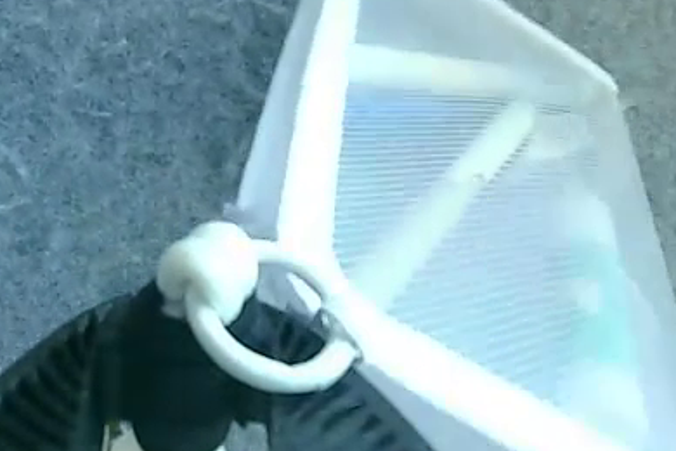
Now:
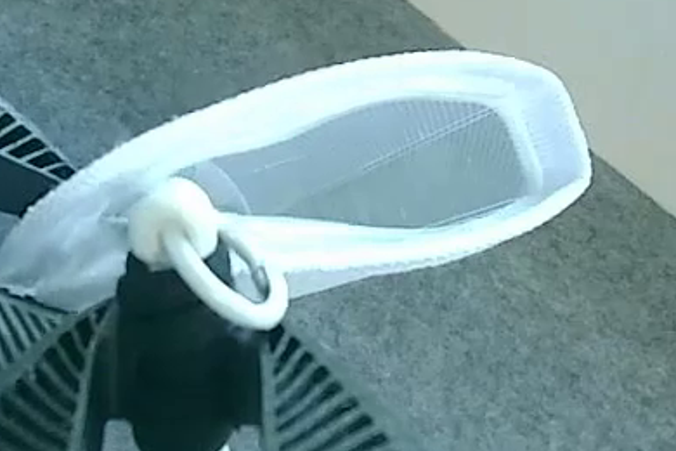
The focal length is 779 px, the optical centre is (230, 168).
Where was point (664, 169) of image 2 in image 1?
out of view
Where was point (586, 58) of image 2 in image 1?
out of view
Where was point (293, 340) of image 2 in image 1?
on the gripper
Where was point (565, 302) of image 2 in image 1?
out of view
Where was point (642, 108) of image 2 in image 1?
out of view
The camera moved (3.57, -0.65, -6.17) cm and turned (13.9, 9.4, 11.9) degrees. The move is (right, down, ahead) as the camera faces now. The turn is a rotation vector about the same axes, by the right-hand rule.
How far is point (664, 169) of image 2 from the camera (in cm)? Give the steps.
In image 1: out of view, so can't triangulate
Estimated depth ≈ 48.6 cm
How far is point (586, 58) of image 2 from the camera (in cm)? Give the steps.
In image 1: out of view, so can't triangulate
Estimated depth ≈ 48.0 cm
